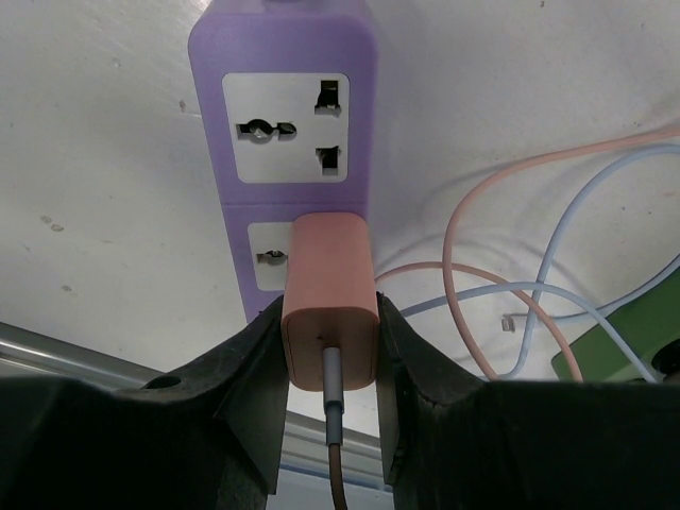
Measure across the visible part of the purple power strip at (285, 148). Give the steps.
Physical size ~ 4.7 cm
Edge pixels: (213, 164), (371, 131)
Size in the image = sqrt((371 - 213)**2 + (164 - 131)**2) = 161 px
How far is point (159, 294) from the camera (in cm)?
20.6
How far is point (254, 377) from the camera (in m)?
0.08
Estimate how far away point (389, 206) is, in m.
0.17
